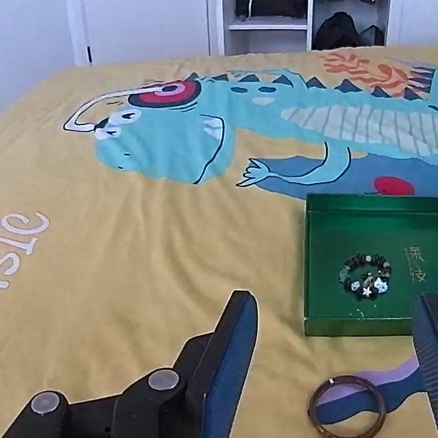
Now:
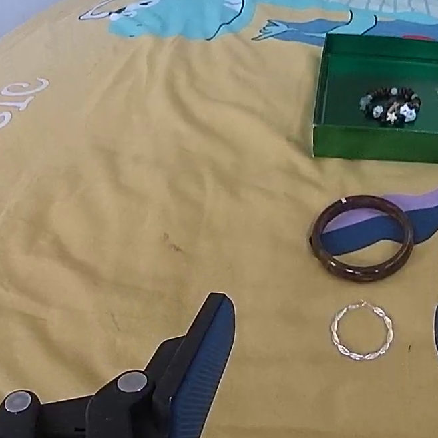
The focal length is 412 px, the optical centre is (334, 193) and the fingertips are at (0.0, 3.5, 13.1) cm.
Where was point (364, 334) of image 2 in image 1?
out of view
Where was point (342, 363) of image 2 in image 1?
out of view
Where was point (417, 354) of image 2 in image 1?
out of view
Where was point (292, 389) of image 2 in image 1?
out of view
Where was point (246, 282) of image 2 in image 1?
out of view
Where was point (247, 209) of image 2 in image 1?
[256, 388]
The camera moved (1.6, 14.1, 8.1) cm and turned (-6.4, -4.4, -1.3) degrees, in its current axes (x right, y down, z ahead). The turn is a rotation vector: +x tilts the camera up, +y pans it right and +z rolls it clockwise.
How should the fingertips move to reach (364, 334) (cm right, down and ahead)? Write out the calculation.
Match in image 1: out of view, so can't triangulate
Depth ≈ 24.9 cm
Right of the camera ≈ 1.9 cm
Down from the camera ≈ 8.9 cm
From the fingertips = (right, down, depth) − fingertips = (1.9, 8.9, 24.9) − (0.0, 3.5, 13.1) = (1.9, 5.4, 11.8) cm
If I closed now, would that point be between the fingertips? no
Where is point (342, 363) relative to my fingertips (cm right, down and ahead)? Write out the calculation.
Match in image 1: out of view, so can't triangulate
Depth ≈ 23.3 cm
Right of the camera ≈ 0.5 cm
Down from the camera ≈ 10.2 cm
From the fingertips = (right, down, depth) − fingertips = (0.5, 10.2, 23.3) − (0.0, 3.5, 13.1) = (0.5, 6.7, 10.2) cm
If I closed now, would that point be between the fingertips? no
